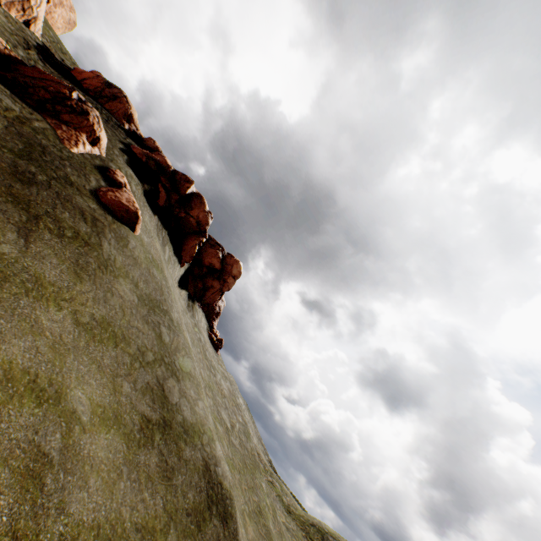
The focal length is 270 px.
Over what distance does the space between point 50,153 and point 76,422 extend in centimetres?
1251

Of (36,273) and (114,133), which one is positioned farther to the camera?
(114,133)

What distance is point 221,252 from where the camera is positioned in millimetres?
37000

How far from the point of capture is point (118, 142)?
22156mm

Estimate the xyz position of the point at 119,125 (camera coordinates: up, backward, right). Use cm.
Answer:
(1409, -2628, -1466)

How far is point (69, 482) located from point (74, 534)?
1133 mm

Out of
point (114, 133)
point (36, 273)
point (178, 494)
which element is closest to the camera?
point (36, 273)

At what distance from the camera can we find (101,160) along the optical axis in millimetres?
17453

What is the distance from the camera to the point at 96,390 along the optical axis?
371 inches

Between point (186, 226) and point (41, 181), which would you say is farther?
point (186, 226)

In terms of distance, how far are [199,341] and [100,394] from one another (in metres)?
18.3

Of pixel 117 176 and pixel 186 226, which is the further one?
pixel 186 226

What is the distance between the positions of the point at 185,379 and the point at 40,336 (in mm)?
9113

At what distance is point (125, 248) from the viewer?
1455cm

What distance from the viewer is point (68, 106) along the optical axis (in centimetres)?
1622

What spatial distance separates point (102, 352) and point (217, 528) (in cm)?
938

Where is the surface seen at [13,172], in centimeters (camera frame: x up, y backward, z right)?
(374, -1037, -983)

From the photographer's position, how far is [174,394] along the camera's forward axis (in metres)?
13.9

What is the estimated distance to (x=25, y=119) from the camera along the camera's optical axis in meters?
13.3

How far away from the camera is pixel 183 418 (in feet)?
44.5

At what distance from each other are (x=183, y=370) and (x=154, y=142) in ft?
81.2

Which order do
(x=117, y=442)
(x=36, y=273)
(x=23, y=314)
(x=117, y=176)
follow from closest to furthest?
(x=23, y=314) < (x=36, y=273) < (x=117, y=442) < (x=117, y=176)

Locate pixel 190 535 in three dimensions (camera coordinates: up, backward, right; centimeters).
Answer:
(-1029, -1051, -310)
